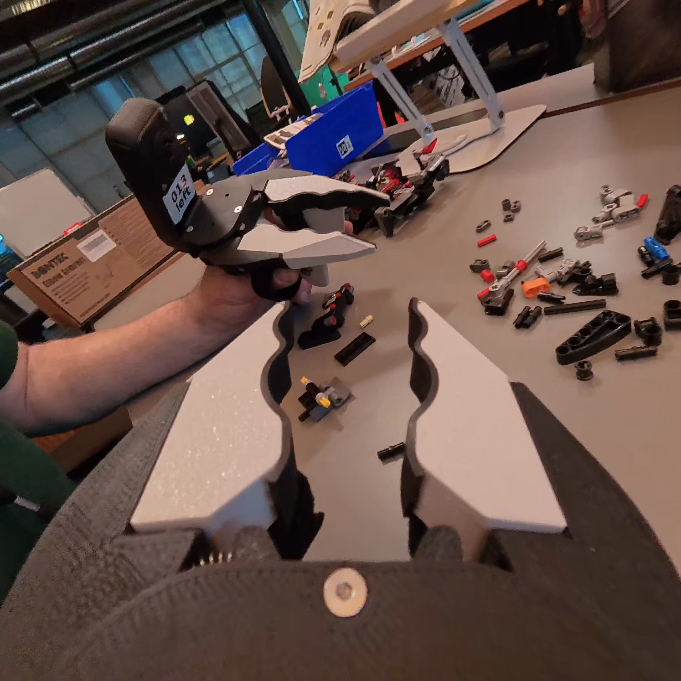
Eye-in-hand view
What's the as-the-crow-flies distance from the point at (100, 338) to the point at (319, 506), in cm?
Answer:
32.5 centimetres.
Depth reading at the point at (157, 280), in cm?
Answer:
80.0 centimetres.
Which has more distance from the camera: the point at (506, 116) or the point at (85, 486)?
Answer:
The point at (506, 116).
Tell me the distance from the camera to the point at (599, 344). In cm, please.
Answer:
18.3 centimetres.
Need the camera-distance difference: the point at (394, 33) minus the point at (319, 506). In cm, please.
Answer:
22.1 centimetres.
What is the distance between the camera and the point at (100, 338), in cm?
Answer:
39.7 centimetres.
